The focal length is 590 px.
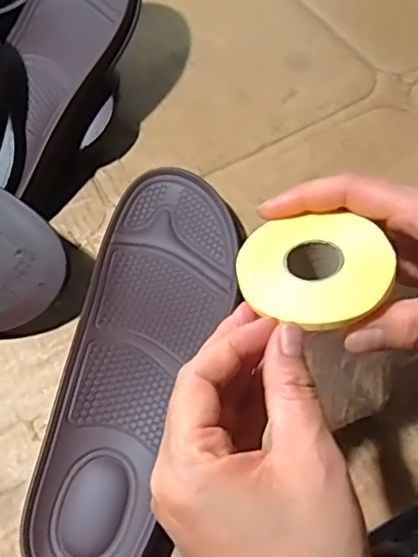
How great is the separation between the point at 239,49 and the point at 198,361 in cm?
35.2

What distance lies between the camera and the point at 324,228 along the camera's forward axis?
0.286m

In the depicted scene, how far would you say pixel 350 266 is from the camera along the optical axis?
268 millimetres

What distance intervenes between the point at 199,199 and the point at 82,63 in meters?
0.143

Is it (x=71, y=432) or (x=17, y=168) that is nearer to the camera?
(x=71, y=432)

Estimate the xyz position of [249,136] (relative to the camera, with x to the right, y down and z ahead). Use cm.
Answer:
(3.1, -11.0, 44.7)

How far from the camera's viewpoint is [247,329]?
252 millimetres

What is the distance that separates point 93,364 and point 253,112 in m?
0.236

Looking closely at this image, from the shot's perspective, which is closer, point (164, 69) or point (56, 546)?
point (56, 546)

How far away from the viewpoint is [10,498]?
349 mm

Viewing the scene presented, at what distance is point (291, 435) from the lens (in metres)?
0.226

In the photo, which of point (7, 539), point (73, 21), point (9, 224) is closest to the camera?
point (7, 539)

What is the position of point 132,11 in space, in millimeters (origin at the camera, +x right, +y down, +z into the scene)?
(-60, -208, 446)

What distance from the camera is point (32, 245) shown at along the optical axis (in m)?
0.377

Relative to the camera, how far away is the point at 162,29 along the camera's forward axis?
1.737ft

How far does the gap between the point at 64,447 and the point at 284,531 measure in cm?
17.0

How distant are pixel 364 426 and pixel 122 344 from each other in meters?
0.151

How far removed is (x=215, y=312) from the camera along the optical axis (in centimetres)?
37.6

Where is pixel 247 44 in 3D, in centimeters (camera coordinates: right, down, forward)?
(3.4, -20.6, 50.5)

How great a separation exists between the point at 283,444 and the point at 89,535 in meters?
0.153

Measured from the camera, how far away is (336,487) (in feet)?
0.707

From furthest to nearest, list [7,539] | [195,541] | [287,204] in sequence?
[7,539] > [287,204] > [195,541]
